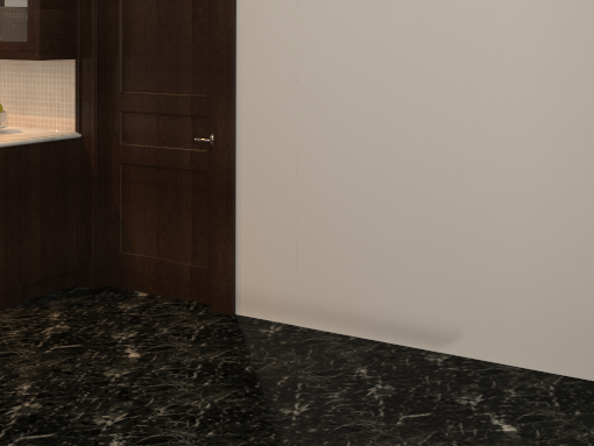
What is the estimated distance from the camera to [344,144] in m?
5.12

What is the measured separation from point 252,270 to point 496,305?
138 centimetres

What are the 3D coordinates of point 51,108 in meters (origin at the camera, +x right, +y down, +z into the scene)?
(-1.47, -0.68, 6.21)

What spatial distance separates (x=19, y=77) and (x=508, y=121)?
10.5ft

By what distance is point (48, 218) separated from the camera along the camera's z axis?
600cm

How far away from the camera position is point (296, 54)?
5.20 metres

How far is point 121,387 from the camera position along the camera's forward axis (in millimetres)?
4594

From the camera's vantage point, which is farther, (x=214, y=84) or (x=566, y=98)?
(x=214, y=84)

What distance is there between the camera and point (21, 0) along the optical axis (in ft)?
19.0

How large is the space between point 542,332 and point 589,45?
1.30m

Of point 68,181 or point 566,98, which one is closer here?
point 566,98

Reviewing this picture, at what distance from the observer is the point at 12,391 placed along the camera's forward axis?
179 inches

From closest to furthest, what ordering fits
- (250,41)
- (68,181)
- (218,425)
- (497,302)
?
1. (218,425)
2. (497,302)
3. (250,41)
4. (68,181)

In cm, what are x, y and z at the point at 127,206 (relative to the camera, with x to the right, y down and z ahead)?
(-99, -10, 611)

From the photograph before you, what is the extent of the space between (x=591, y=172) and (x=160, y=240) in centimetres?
260

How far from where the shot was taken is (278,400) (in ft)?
14.5

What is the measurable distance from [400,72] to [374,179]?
55cm

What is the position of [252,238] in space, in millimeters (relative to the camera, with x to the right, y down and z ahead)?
(-235, 73, 5530)

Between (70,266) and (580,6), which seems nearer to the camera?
(580,6)

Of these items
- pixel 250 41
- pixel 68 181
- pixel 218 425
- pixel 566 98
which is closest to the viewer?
pixel 218 425

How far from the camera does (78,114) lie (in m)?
6.06

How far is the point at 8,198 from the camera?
18.8ft

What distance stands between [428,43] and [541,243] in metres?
1.05
